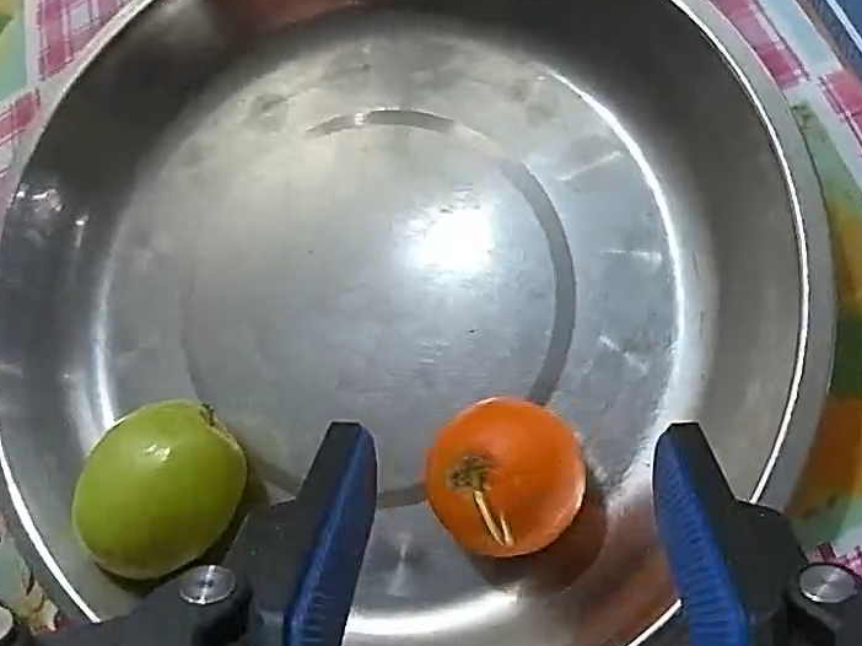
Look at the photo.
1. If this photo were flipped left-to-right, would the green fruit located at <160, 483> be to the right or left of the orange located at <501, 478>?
Right.
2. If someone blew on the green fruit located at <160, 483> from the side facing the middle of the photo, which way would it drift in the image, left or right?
Left.
